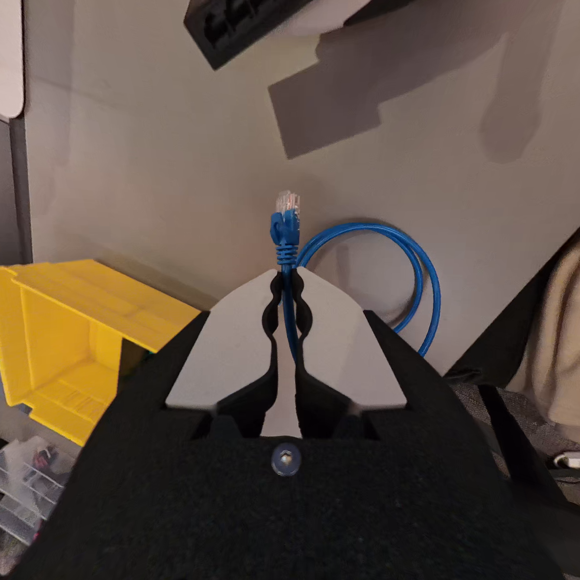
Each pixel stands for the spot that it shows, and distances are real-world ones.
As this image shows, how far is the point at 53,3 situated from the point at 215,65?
0.268 metres

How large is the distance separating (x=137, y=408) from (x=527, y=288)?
0.376 meters

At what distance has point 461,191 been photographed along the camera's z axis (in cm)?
21.3

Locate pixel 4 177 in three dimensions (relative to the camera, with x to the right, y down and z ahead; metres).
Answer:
(-0.389, -0.154, 0.332)

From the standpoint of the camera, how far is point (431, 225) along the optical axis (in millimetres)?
227

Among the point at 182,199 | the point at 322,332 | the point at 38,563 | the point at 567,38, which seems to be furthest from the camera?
the point at 182,199

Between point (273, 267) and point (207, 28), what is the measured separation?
0.625 feet

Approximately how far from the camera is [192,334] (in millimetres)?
84

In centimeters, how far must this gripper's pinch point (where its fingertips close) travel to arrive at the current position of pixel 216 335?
6.9

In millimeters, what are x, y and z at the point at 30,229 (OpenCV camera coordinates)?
(-376, -88, 352)

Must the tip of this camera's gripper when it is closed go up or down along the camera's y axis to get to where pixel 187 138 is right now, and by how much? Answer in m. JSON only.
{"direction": "up", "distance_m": 0.149}

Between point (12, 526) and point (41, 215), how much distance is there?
776 mm

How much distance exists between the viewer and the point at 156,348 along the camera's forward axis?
227 mm

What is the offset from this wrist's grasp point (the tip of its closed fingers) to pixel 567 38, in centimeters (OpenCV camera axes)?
(19.3, -16.5, 2.5)

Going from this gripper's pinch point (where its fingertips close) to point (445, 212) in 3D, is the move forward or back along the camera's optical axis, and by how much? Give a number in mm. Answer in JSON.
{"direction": "forward", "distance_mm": 78}

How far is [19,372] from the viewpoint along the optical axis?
319mm

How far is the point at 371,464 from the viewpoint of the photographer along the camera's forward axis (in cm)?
4.8

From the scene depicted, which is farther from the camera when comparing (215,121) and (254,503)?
(215,121)

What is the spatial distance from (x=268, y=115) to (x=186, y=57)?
95 mm

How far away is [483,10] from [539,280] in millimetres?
261

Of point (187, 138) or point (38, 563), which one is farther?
point (187, 138)

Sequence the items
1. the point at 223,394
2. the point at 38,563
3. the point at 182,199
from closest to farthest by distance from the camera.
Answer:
the point at 38,563, the point at 223,394, the point at 182,199

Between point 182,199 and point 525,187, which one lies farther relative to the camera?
point 182,199

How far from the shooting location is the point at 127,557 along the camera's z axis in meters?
0.038

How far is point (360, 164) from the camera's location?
0.737 feet

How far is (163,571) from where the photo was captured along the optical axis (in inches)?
1.44

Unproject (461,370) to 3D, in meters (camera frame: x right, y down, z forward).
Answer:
(0.231, 0.108, 0.329)
